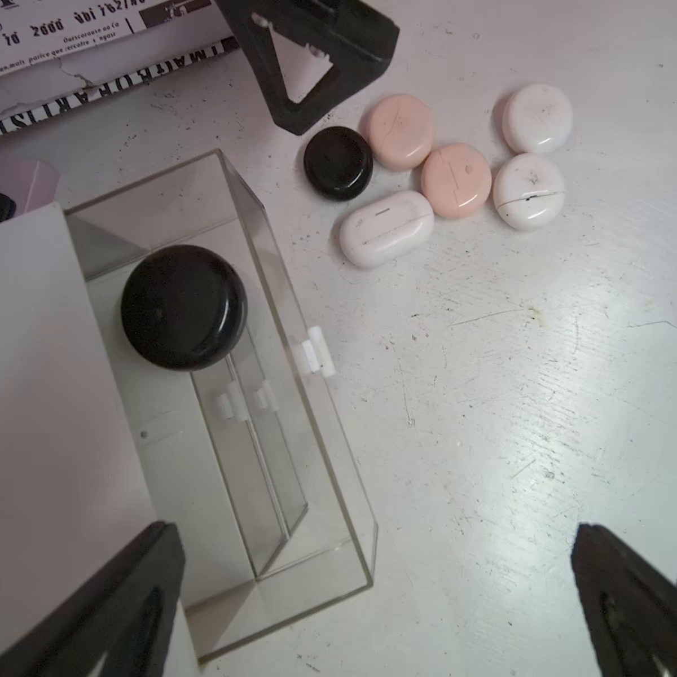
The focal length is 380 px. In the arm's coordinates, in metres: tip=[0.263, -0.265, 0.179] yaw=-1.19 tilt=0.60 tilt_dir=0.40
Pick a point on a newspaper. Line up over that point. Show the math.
Newspaper: at (3, 38)
Where the gripper would land: (397, 442)
Offset right in the picture ≈ -0.230 m
Offset up in the picture ≈ 0.229 m
Picture right, in the arm's axes = (cos(yaw), sin(yaw)) = (cos(-1.19), sin(-1.19)) = (0.372, -0.928)
Picture up, in the arm's axes = (-sin(yaw), cos(yaw)) = (0.928, 0.372)
Move = offset right * picture right + offset up * picture up = -0.230 * (0.372, -0.928) + 0.229 * (0.928, 0.372) = (0.127, 0.299) m
Goal = tip + move = (0.263, -0.265) + (0.127, 0.299) = (0.390, 0.034) m
Length of the move = sqrt(0.127^2 + 0.299^2) = 0.325 m
Lined up before moving (within 0.02 m)? 0.325 >= 0.02, so no
